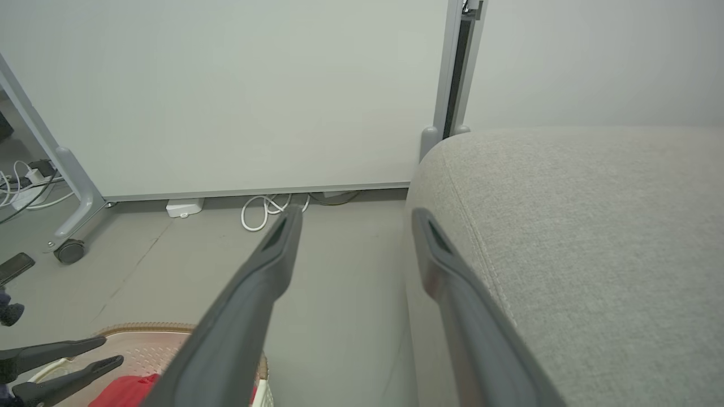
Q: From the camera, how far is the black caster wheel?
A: 669 mm
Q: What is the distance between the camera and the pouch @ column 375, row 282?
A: Not in frame
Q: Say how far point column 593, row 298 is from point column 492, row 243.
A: 79 mm
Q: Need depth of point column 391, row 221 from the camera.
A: 766 mm
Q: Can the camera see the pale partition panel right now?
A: Yes
